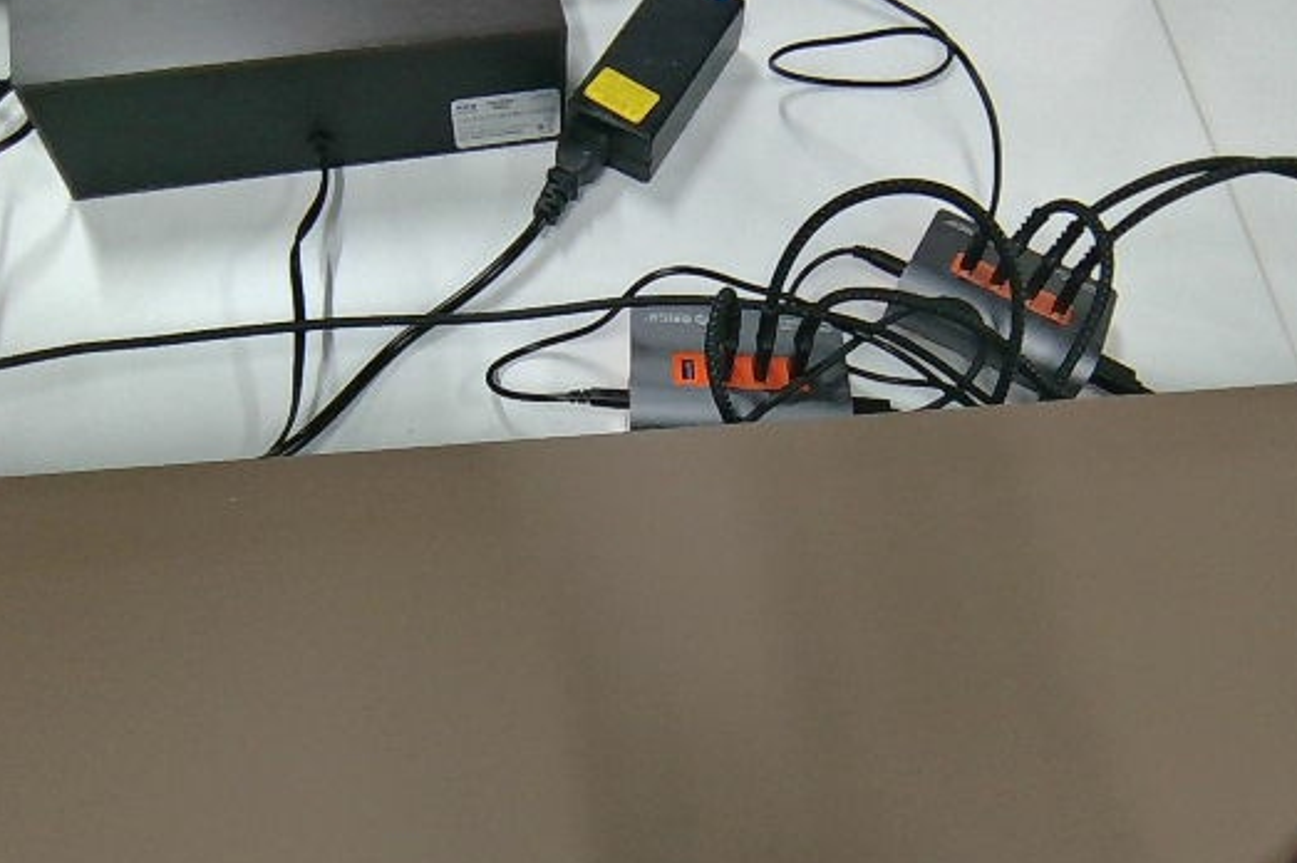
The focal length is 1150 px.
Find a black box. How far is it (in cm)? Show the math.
Position in the image: (167, 73)
Edge pixels: (16, 79), (564, 79)
Size in the image = 564 - 16 = 548 px
True size ~ 20.9 cm
Depth = focal length * true size / size in the image = 1150 * 20.9 / 548 = 43.9 cm
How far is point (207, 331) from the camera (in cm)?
43.7
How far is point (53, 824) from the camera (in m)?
0.33
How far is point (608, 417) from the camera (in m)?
0.47
